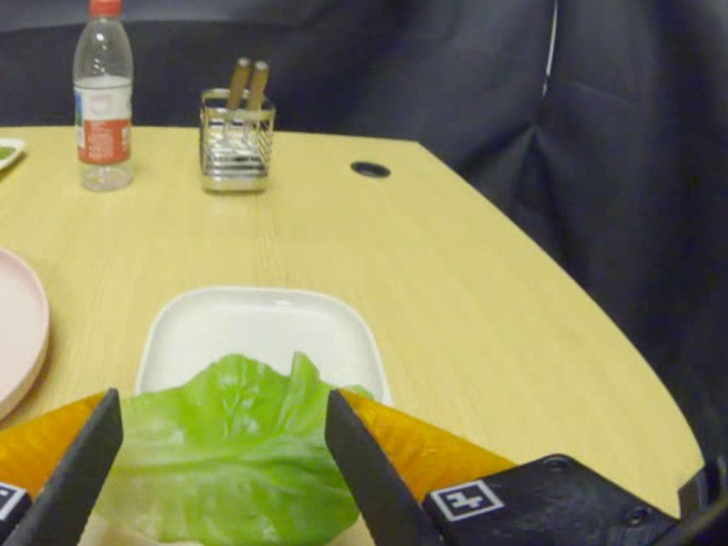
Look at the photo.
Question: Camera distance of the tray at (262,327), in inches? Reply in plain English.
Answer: Relative to the camera, the tray at (262,327) sits at a depth of 11 in.

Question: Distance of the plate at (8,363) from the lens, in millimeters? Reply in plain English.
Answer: The distance from the camera to the plate at (8,363) is 178 mm.

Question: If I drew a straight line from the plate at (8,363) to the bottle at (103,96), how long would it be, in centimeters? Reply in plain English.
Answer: The bottle at (103,96) lies at a distance from the plate at (8,363) of about 31 cm.

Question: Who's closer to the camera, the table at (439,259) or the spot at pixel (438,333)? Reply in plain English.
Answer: The table at (439,259) and the spot at pixel (438,333) differ in depth, and the closer of them is the spot at pixel (438,333).

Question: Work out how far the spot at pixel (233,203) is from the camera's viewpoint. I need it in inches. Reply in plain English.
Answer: The depth of the spot at pixel (233,203) is 17 in.

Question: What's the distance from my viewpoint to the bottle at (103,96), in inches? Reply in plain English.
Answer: The bottle at (103,96) is at a depth of 12 in.

